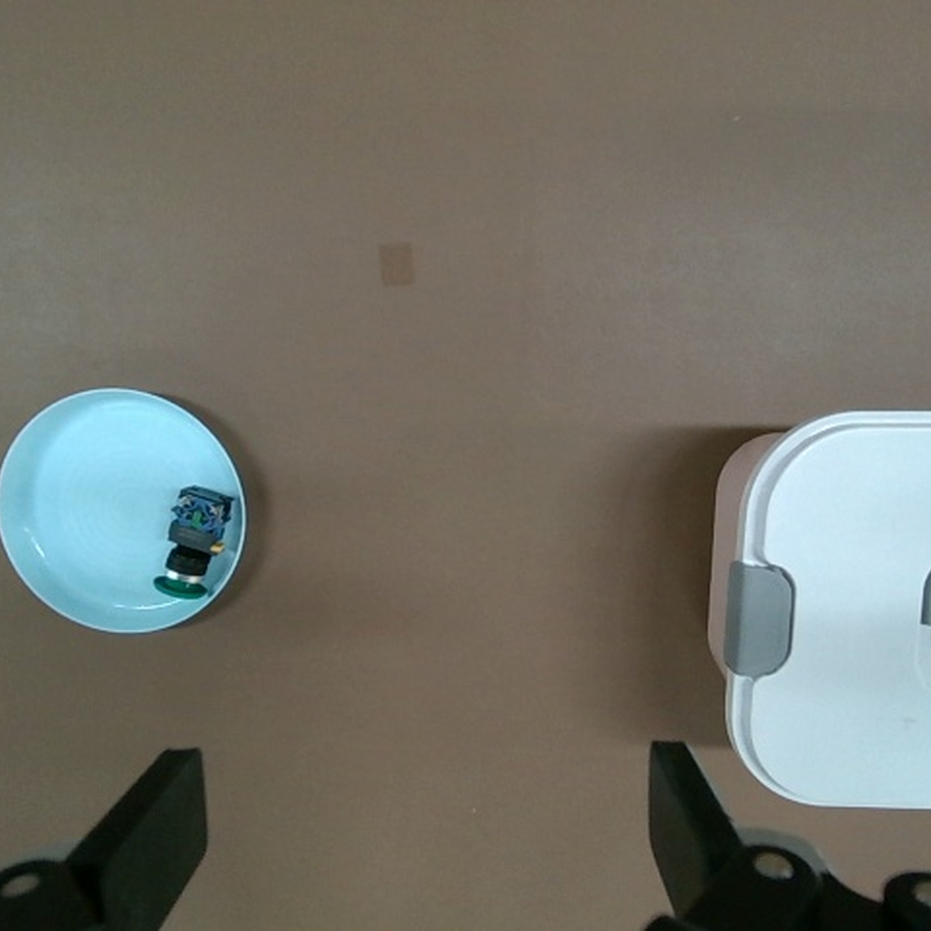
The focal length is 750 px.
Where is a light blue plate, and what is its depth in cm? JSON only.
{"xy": [96, 470], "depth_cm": 56.8}
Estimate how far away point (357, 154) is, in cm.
54.0
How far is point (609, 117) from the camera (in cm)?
53.7
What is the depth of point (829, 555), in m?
0.423
